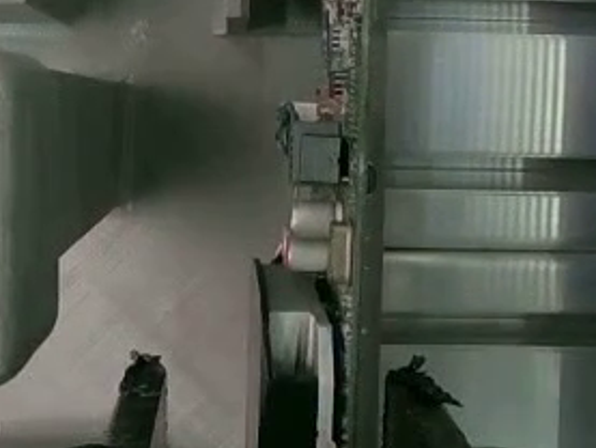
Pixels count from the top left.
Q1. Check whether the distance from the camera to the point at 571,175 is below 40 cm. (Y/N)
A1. Y

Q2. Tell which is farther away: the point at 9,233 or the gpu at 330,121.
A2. the gpu at 330,121

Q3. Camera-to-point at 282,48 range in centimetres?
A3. 20.6 cm

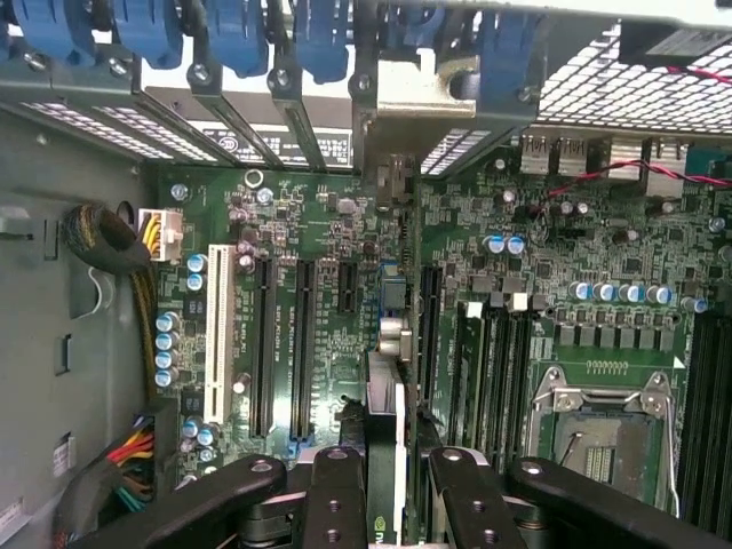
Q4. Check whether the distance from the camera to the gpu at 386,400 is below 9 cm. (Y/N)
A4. N

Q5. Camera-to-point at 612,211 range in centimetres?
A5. 22.6 cm

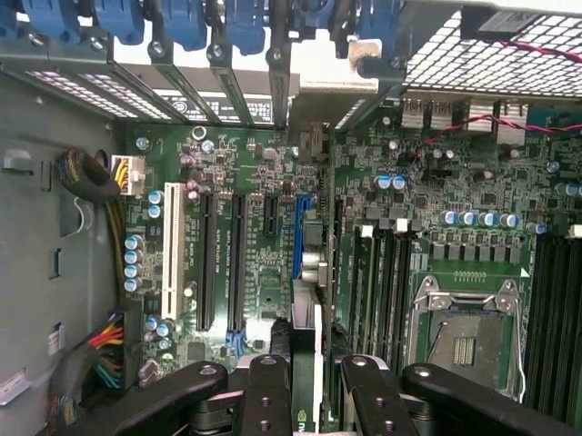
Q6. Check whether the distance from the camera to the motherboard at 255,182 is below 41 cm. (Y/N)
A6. Y

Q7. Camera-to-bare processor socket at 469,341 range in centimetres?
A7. 24.3 cm

